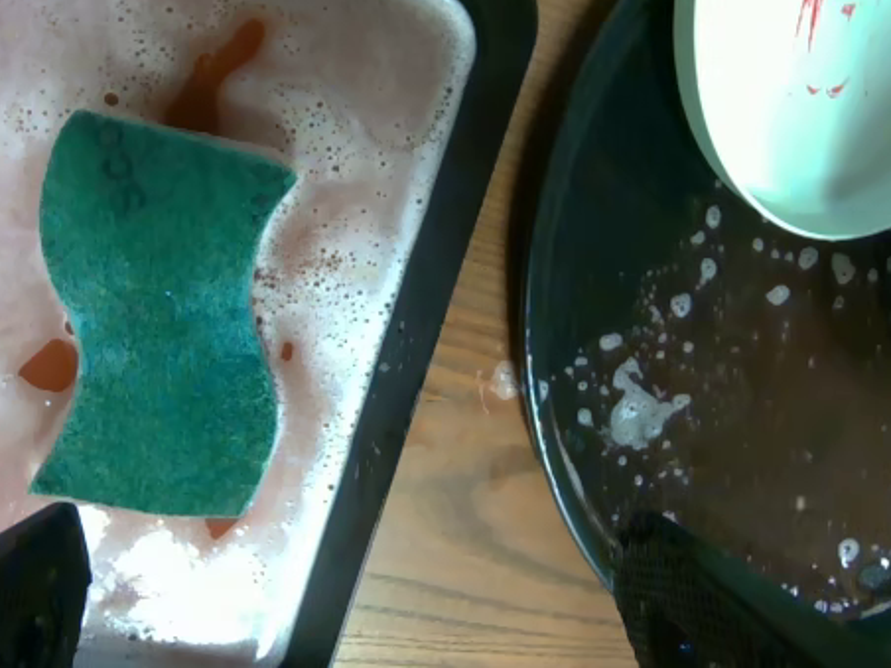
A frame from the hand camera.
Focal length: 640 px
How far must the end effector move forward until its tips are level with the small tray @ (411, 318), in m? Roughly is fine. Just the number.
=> 0.13
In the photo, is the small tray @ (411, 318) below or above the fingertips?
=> Above.
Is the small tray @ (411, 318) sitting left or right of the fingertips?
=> right
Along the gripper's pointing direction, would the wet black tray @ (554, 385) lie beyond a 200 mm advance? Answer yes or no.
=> No.
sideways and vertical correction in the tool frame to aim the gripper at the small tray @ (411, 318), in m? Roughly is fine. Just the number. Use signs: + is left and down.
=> -0.02, 0.03
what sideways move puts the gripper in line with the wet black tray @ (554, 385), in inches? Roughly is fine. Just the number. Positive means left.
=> -3
